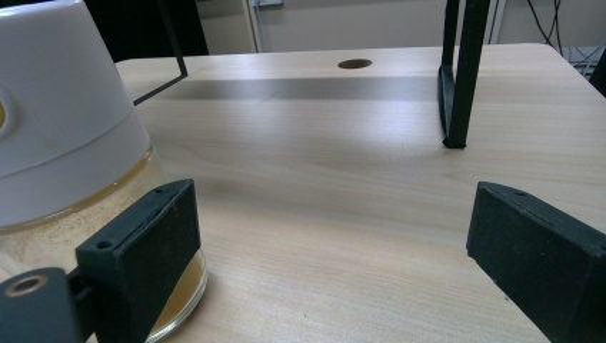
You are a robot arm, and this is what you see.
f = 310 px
Can you tell how far the jar at x=65, y=143 is from the camera? Measure in millimeters. Digits only.
Answer: 113
